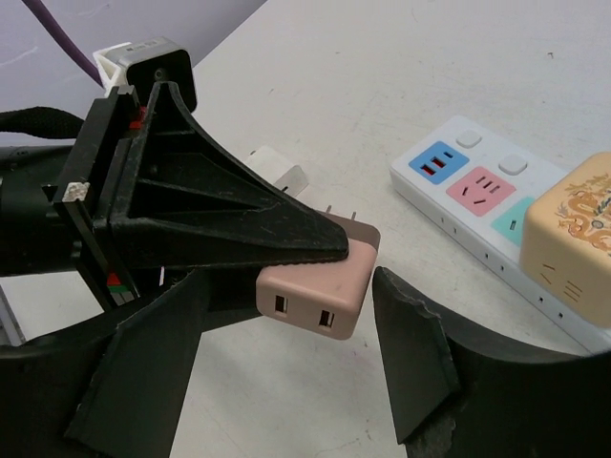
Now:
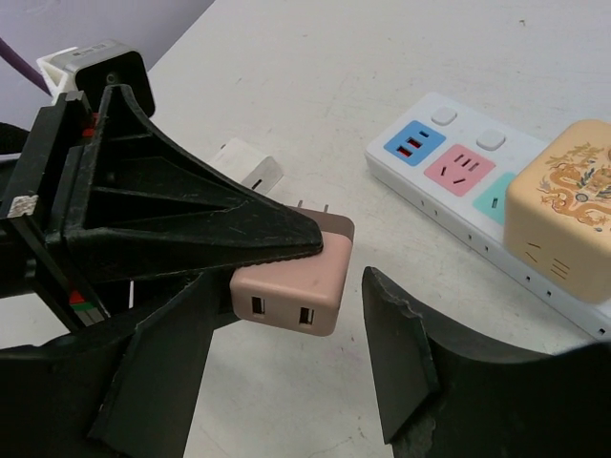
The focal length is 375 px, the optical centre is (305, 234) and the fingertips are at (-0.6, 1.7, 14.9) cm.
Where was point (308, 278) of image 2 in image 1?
[332, 282]
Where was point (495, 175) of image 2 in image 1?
[514, 198]
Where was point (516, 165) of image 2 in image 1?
[535, 190]
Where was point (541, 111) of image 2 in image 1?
[564, 140]
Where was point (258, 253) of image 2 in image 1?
[285, 254]
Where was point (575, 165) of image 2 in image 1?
[593, 194]
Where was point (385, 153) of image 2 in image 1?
[409, 170]
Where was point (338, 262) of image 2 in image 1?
[361, 270]
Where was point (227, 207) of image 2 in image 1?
[260, 207]
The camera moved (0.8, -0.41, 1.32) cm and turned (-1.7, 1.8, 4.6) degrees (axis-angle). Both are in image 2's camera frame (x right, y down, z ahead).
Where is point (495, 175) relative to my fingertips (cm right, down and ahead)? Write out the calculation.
Match in image 1: (514, 198)
Lens distortion: small
Without the rotation = (514, 198) rotated by (1.7, -1.8, -4.6) degrees = (496, 171)
Disparity in y = 171 - 175 = -4 px, too small to triangulate
Depth ≈ 24.1 cm
Right of the camera = (x - centre x) * depth / focal length = (495 - 305) * 24.1 / 375 = 12.2 cm
Down from the camera = (y - centre y) * depth / focal length = (175 - 234) * 24.1 / 375 = -3.8 cm
From the fingertips = (right, down, depth) - fingertips = (12.2, -3.8, 24.1) - (-0.6, 1.7, 14.9) = (12.8, -5.5, 9.2) cm
Between the fingers? no
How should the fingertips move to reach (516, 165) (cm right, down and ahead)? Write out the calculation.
Match in image 1: (535, 190)
Lens distortion: small
Without the rotation = (535, 190) rotated by (1.7, -1.8, -4.6) degrees = (515, 162)
Disparity in y = 162 - 165 = -3 px, too small to triangulate
Depth ≈ 23.9 cm
Right of the camera = (x - centre x) * depth / focal length = (516 - 305) * 23.9 / 375 = 13.4 cm
Down from the camera = (y - centre y) * depth / focal length = (165 - 234) * 23.9 / 375 = -4.4 cm
From the fingertips = (right, down, depth) - fingertips = (13.4, -4.4, 23.9) - (-0.6, 1.7, 14.9) = (14.0, -6.1, 9.0) cm
Between the fingers? no
